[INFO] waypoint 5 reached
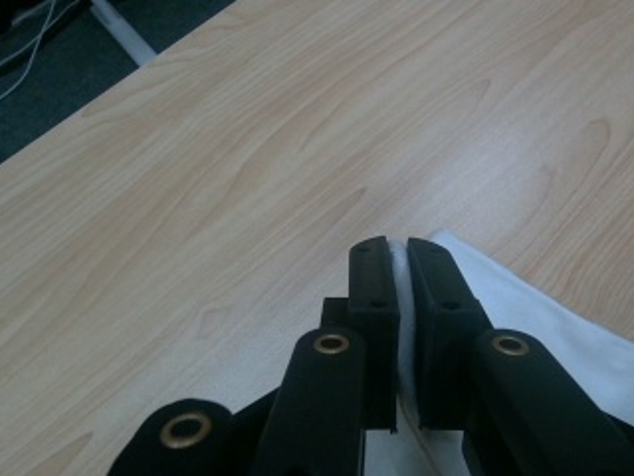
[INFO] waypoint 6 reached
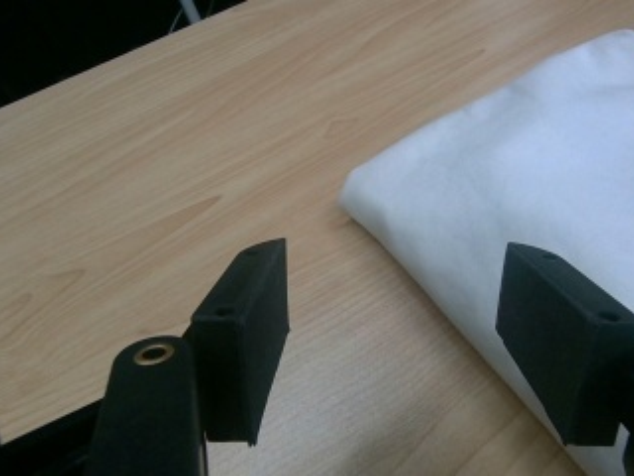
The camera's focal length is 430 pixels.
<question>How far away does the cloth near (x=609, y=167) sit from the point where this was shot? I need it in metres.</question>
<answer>0.136 metres</answer>
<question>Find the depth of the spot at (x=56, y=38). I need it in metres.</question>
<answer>1.712 metres</answer>
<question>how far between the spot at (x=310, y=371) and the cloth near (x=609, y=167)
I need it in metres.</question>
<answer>0.125 metres</answer>
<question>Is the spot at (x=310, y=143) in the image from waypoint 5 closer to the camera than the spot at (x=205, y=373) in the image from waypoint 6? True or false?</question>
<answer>False</answer>
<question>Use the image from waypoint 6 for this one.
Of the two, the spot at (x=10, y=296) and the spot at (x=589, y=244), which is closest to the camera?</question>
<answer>The spot at (x=589, y=244)</answer>
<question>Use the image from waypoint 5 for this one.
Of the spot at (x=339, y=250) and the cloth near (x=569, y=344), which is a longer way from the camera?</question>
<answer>The spot at (x=339, y=250)</answer>
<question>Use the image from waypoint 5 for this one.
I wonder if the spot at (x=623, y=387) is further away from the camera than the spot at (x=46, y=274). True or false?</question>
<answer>False</answer>
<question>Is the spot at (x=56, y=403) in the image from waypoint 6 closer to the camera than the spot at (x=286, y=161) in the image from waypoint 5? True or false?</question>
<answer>True</answer>
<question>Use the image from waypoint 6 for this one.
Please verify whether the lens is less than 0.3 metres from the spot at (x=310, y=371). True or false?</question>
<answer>True</answer>
